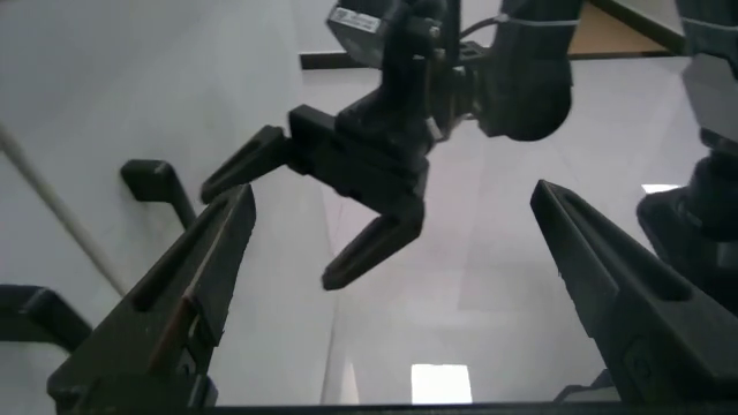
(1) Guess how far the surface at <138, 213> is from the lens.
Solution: The surface at <138, 213> is at a depth of 19.7 centimeters.
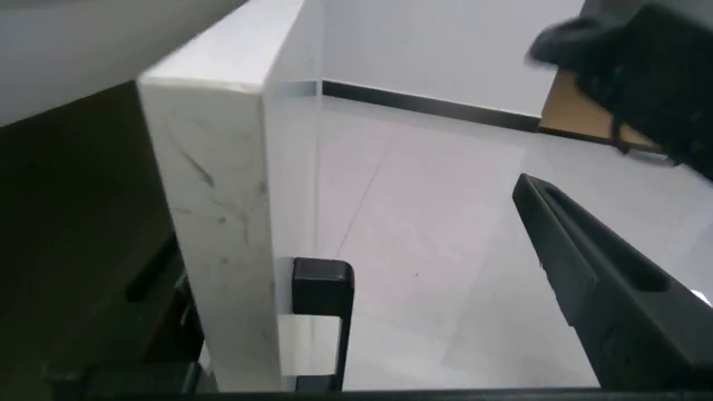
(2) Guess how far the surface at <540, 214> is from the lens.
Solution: The surface at <540, 214> is at a depth of 10.7 centimeters.
